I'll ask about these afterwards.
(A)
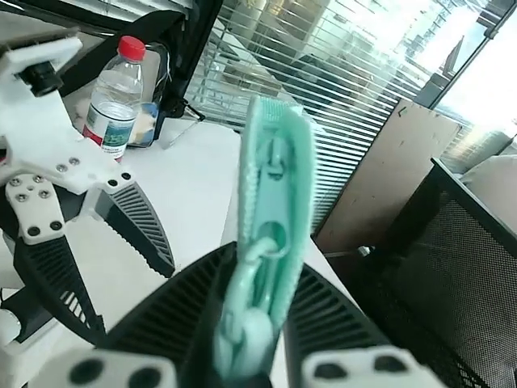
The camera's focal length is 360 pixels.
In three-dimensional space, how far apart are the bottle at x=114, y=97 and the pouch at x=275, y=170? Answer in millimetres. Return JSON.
{"result_mm": 467}
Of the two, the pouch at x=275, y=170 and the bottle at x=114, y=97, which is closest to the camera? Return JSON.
{"result": "pouch"}
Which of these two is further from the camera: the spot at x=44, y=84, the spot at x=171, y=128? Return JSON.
{"result": "spot at x=171, y=128"}
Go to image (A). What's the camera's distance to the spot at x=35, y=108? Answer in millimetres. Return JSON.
{"result_mm": 205}
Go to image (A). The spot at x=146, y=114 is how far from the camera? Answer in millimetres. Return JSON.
{"result_mm": 657}
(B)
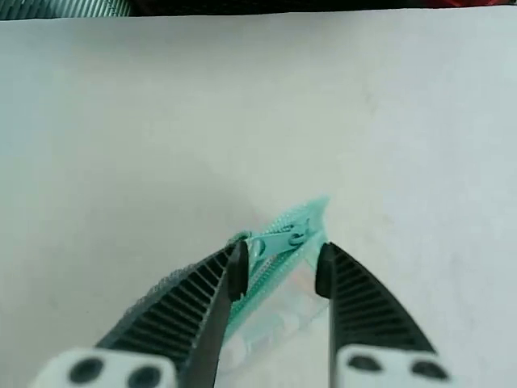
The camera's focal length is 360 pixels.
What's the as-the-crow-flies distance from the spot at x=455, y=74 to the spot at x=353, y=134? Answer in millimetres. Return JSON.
{"result_mm": 128}
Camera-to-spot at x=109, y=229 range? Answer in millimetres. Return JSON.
{"result_mm": 372}
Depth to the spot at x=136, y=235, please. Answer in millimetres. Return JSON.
{"result_mm": 368}
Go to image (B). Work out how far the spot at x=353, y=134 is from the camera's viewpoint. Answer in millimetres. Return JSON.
{"result_mm": 379}
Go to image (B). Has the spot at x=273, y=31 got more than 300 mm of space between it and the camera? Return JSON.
{"result": true}
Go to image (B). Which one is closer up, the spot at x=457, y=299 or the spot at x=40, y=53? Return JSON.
{"result": "spot at x=457, y=299"}
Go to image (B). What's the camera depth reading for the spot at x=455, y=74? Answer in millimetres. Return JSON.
{"result_mm": 387}
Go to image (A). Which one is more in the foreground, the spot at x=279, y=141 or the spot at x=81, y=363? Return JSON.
{"result": "spot at x=81, y=363"}
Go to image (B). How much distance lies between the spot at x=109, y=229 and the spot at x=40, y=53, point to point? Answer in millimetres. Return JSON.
{"result_mm": 251}
